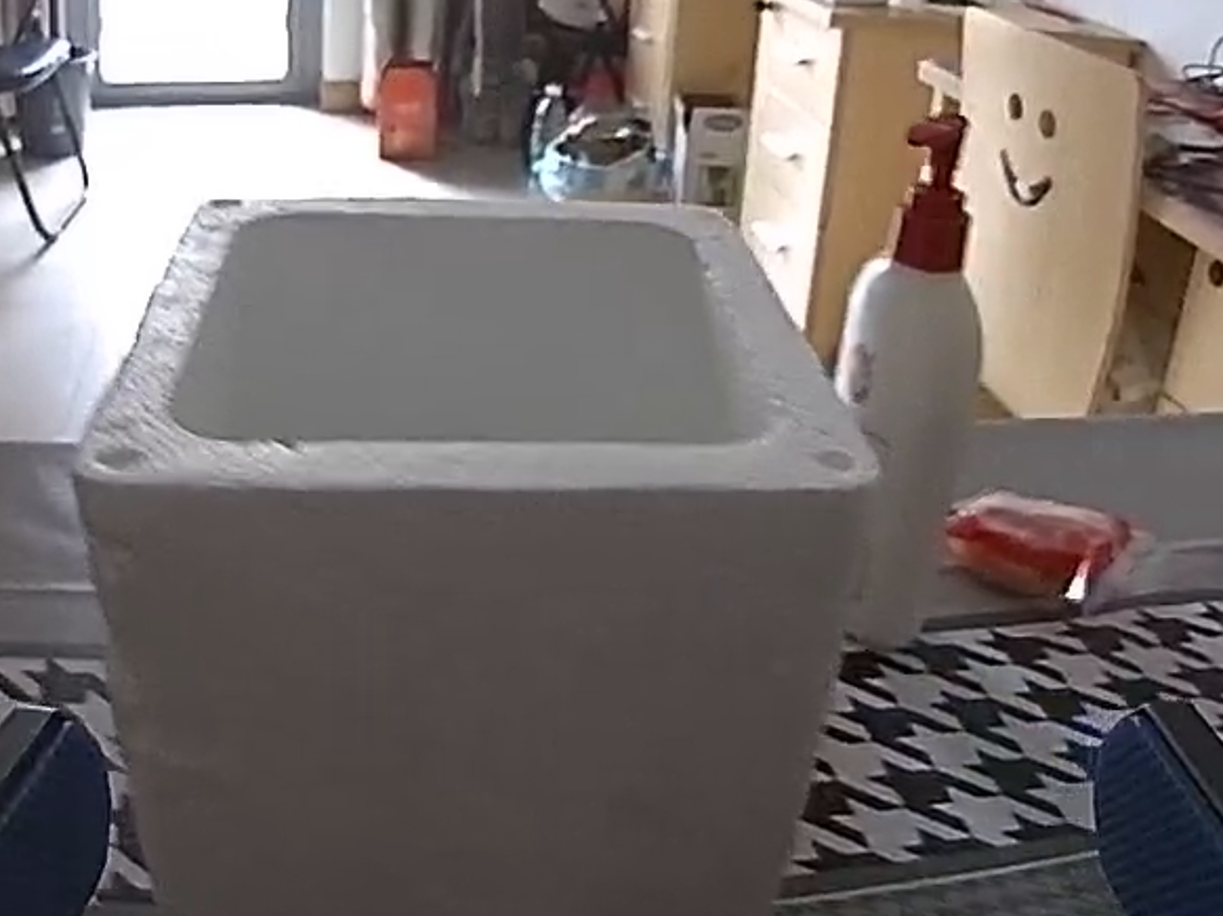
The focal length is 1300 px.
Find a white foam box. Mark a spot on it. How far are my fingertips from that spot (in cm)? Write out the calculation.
Where the fingertips would meet: at (596, 690), depth ≈ 13.1 cm
White foam box: at (475, 572), depth ≈ 26.7 cm
Forward = object depth − fingertip depth = 26.7 − 13.1 = 13.6 cm
Right of the fingertips ≈ -2.5 cm
Down from the fingertips ≈ 1.1 cm
Distance = √(forward² + right² + down²) = √(13.6² + (-2.5)² + 1.1²) = 13.9 cm
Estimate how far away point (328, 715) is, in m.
0.280
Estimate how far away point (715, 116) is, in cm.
269.3
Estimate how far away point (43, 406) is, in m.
2.087
